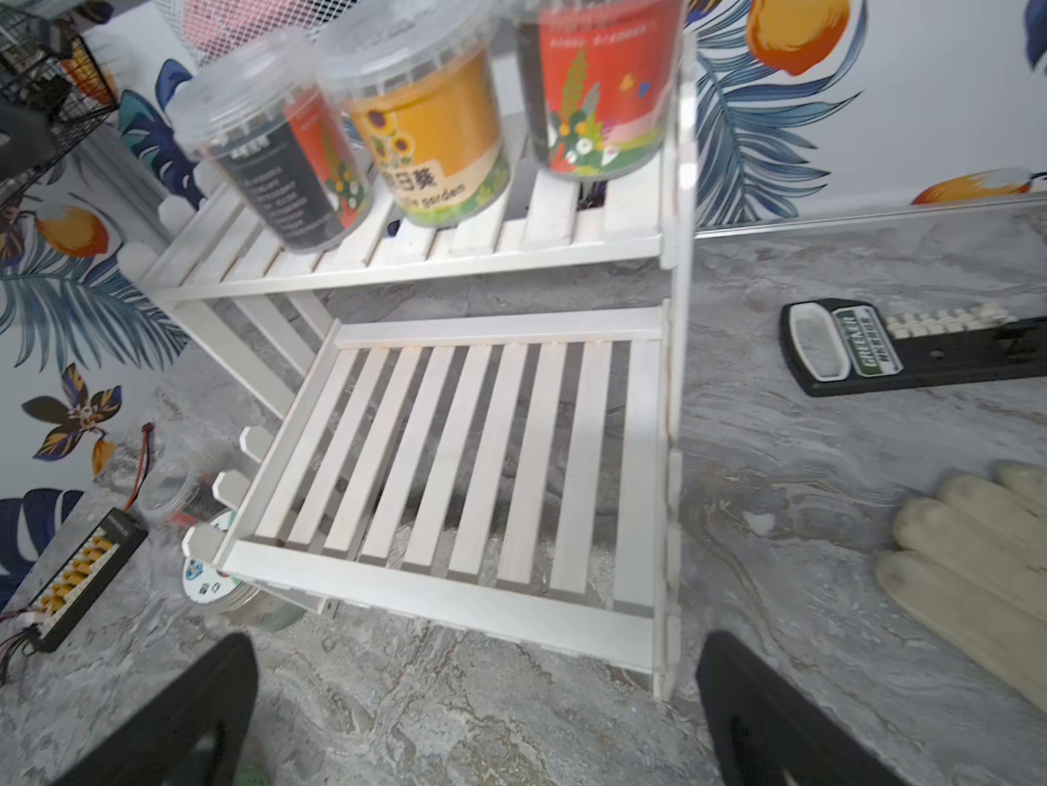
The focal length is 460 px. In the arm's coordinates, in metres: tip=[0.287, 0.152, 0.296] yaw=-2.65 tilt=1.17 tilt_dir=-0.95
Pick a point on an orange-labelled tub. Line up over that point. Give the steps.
Orange-labelled tub: pixel (430, 138)
Going straight down, the gripper lands at: (611, 761)
Gap right in the picture ≈ -0.013 m
Gap up in the picture ≈ 0.161 m
Picture right, in the arm's axes = (cos(yaw), sin(yaw)) = (cos(-2.65), sin(-2.65)) = (-0.882, -0.472)
Picture up, in the arm's axes = (-sin(yaw), cos(yaw)) = (0.472, -0.882)
Move = gap right × picture right + gap up × picture up = -0.013 × (-0.882, -0.472) + 0.161 × (0.472, -0.882) = (0.087, -0.136) m
Target = tip + move = (0.287, 0.152) + (0.087, -0.136) = (0.374, 0.016) m
Length of the move = √(0.087² + (-0.136)²) = 0.161 m
Already lined up (within 0.02 m)? 0.161 ≥ 0.02, so no
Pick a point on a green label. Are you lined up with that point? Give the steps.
Green label: pixel (858, 345)
Going straight down, the gripper lands at: (611, 761)
Gap right in the picture ≈ 0.254 m
Gap up in the picture ≈ 0.264 m
Picture right, in the arm's axes = (cos(yaw), sin(yaw)) = (cos(-2.65), sin(-2.65)) = (-0.882, -0.472)
Picture up, in the arm's axes = (-sin(yaw), cos(yaw)) = (0.472, -0.882)
Move = gap right × picture right + gap up × picture up = 0.254 × (-0.882, -0.472) + 0.264 × (0.472, -0.882) = (-0.099, -0.353) m
Target = tip + move = (0.287, 0.152) + (-0.099, -0.353) = (0.188, -0.201) m
Length of the move = √((-0.099)² + (-0.353)²) = 0.367 m
Lined up (within 0.02 m)? 0.367 ≥ 0.02, so no
